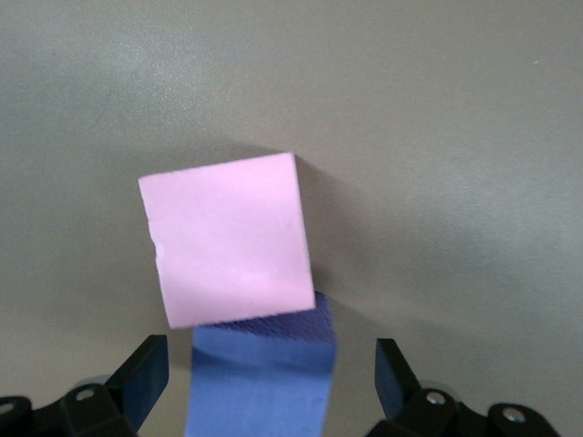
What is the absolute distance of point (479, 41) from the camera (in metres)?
0.177

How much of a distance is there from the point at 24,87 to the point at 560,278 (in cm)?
31.1

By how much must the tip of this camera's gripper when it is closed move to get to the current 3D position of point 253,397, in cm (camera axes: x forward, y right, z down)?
(-1.6, -0.7, 1.2)

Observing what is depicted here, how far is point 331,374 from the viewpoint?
0.146 m

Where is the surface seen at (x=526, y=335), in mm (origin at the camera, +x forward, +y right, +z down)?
(203, 135, 66)

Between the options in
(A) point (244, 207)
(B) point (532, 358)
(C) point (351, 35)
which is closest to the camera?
(A) point (244, 207)

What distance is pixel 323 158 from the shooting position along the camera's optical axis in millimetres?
188

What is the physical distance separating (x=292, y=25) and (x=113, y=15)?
9.2 centimetres

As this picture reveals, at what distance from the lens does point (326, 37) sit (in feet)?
0.584

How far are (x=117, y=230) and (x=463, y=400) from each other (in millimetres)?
227

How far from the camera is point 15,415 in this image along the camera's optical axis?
0.314 feet

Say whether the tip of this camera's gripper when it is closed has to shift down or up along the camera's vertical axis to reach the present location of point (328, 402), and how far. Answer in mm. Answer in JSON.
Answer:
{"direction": "down", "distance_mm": 47}

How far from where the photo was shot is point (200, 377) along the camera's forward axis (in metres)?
0.147

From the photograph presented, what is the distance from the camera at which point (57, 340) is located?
0.690 ft

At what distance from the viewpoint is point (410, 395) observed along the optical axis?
112 mm

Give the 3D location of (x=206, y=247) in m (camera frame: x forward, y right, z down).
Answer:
(0.136, -0.034, 0.009)

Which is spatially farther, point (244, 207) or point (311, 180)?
point (311, 180)

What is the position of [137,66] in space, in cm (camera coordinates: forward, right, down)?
(18.2, -8.2, -8.1)

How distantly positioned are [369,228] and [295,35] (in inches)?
4.22

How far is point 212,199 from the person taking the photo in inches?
5.22

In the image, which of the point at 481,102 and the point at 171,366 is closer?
the point at 481,102

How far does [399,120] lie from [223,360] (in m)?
0.144

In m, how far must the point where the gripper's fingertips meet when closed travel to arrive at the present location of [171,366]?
0.083

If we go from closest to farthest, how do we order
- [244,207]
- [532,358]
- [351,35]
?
1. [244,207]
2. [351,35]
3. [532,358]

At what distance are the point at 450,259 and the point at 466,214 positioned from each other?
0.088 feet

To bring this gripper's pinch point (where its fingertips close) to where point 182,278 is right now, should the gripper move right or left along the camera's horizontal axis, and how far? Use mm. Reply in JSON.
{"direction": "left", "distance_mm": 33}

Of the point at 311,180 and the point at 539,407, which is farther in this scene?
the point at 539,407
